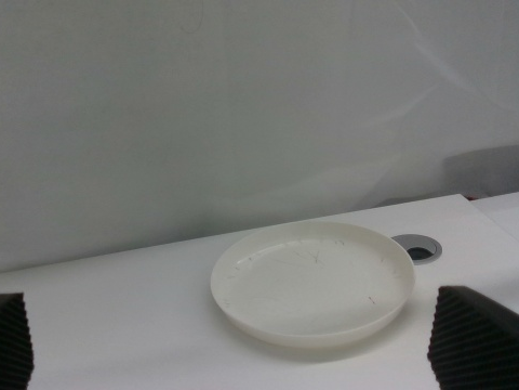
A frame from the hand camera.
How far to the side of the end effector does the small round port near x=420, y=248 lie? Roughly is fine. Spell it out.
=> Right: one hundred ninety-seven millimetres.
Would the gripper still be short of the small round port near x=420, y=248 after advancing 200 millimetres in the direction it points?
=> Yes.
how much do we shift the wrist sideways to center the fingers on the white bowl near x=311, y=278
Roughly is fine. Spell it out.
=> Right: eighty-six millimetres.
